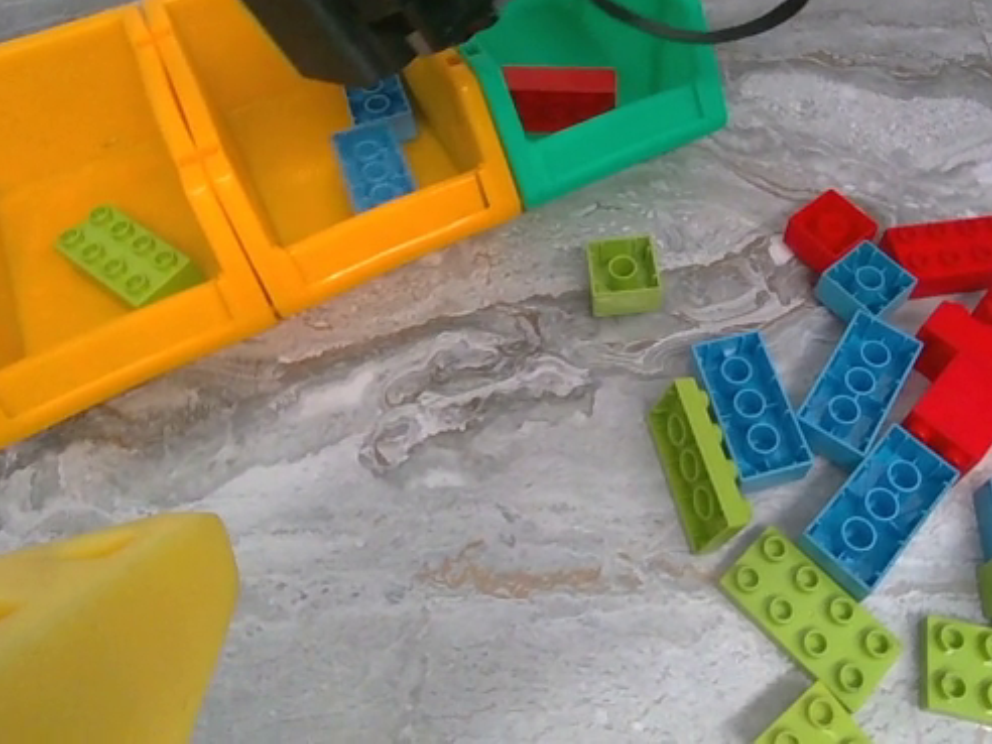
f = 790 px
Putting the blue brick at pixel (736, 369) and the lime brick at pixel (982, 674) in a lunchbox without changing their sideways order in the image, on which side does the blue brick at pixel (736, 369) end up: left or right?
=> left
Viewing this photo upside down, on which side of the lime brick at pixel (982, 674) does the blue brick at pixel (736, 369) appear: right or left?
=> right
